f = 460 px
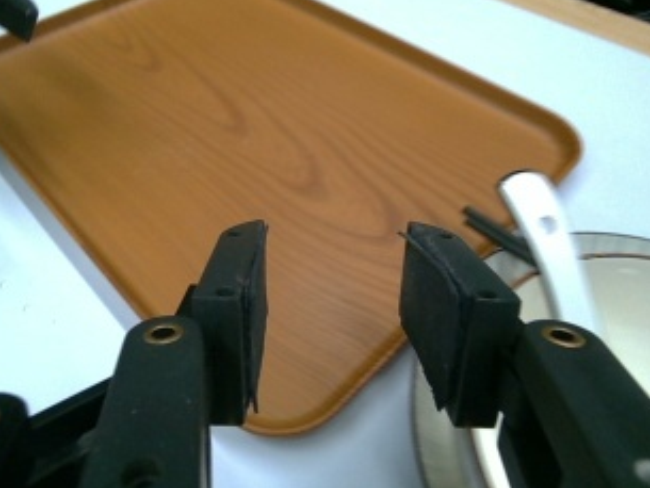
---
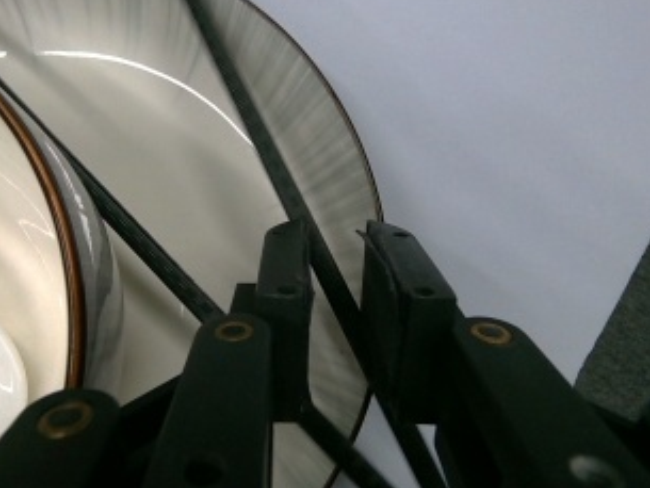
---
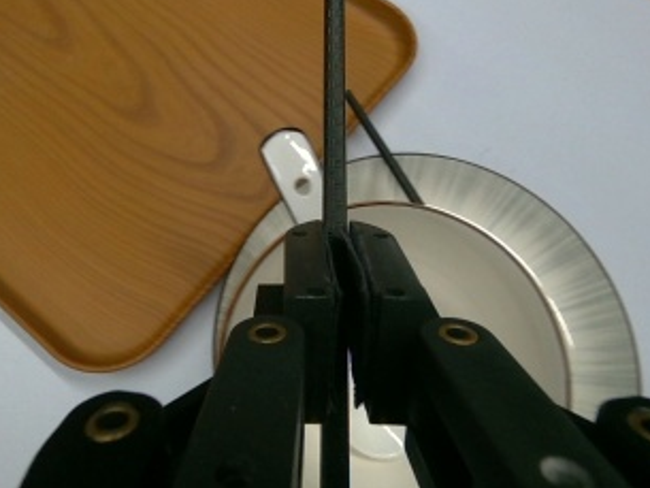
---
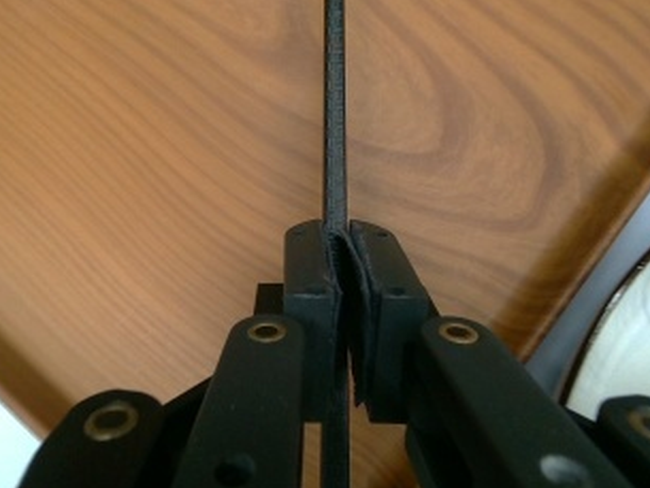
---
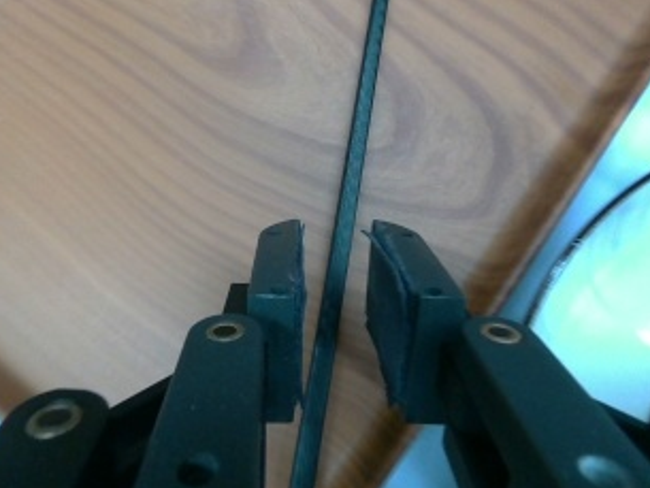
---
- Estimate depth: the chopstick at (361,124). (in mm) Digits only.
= 138
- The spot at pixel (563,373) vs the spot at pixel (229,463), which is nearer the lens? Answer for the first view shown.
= spot at pixel (563,373)
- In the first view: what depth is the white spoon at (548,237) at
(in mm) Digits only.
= 151
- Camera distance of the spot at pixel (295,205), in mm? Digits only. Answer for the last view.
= 134
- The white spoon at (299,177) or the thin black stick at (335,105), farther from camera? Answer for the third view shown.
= white spoon
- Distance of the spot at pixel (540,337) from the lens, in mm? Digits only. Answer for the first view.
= 72
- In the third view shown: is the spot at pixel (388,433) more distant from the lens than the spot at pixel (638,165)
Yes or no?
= no
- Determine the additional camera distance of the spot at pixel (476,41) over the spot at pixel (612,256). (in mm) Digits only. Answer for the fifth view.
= 23
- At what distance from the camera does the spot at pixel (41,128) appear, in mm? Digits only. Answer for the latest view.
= 134
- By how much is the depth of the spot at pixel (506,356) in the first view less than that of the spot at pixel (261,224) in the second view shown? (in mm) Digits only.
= 53
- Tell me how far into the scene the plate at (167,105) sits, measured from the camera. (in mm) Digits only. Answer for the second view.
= 132
